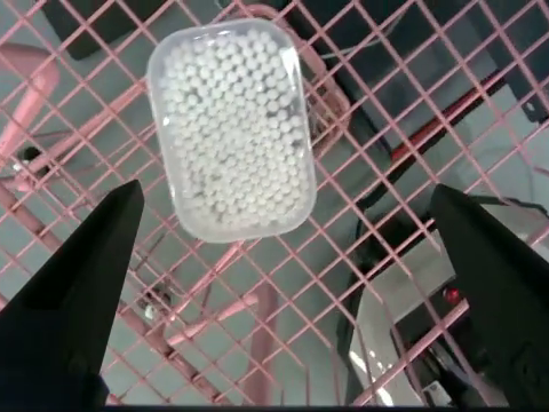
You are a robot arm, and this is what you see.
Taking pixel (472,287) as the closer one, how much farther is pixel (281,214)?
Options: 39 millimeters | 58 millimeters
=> 58 millimeters
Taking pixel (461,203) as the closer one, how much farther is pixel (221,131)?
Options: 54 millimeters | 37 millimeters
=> 37 millimeters
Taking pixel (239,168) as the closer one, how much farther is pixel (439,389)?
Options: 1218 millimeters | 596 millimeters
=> 596 millimeters
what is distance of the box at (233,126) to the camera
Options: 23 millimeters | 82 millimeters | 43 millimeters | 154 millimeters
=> 154 millimeters
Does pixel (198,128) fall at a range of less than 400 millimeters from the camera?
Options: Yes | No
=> Yes
